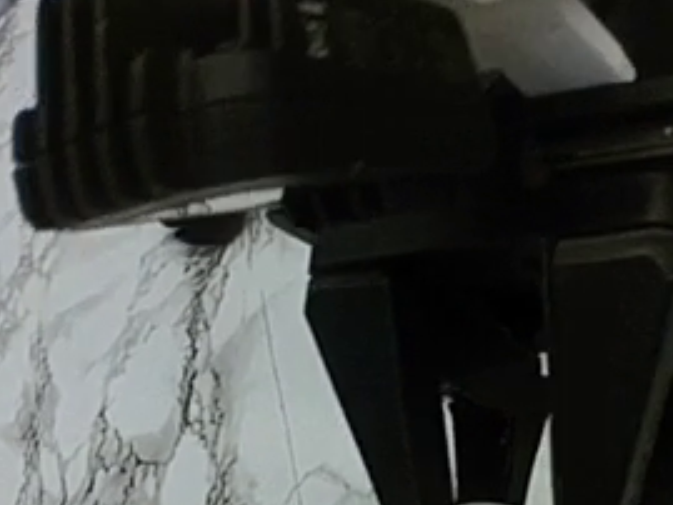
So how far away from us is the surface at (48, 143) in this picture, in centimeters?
8.1 cm
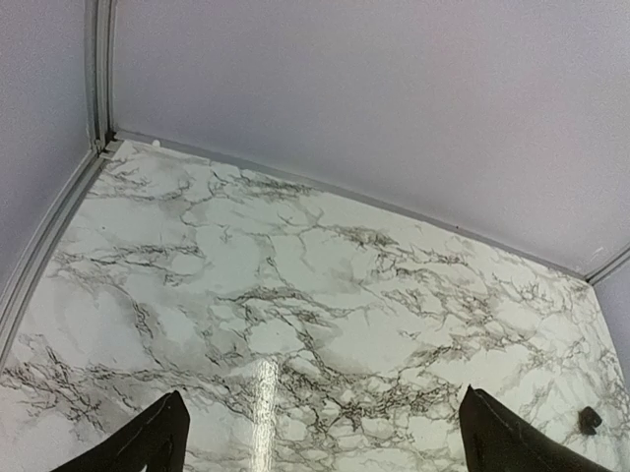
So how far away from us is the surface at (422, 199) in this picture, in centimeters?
55.0 cm
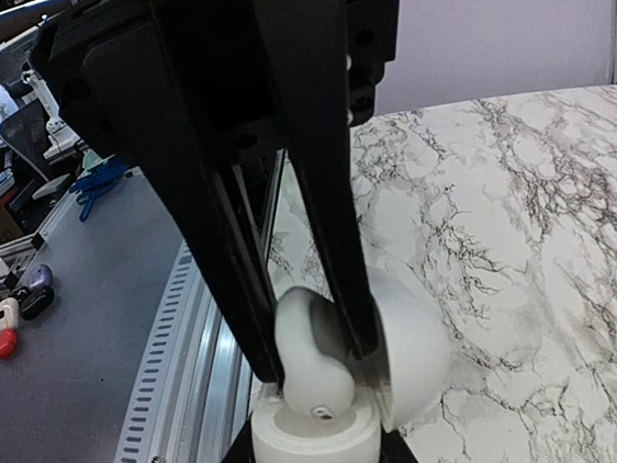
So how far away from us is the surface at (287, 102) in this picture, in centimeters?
6.4 cm
